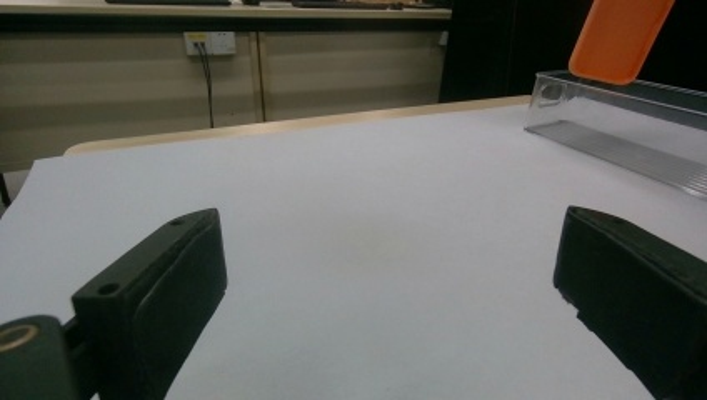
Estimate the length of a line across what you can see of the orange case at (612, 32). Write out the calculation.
Real size ≈ 7.2 cm
Edges: (586, 22), (651, 48)
Size in pixels = √((651 − 586)² + (48 − 22)²) = 70 px
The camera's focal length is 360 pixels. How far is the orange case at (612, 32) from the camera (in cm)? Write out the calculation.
Distance = focal length × real size / size in pixels = 360 × 7.2 / 70 = 37.0 cm
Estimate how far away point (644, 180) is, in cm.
36.6
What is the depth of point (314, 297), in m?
0.213
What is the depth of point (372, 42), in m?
1.632
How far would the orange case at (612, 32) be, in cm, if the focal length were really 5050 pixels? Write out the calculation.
Distance = focal length × real size / size in pixels = 5050 × 7.2 / 70 = 519.4 cm
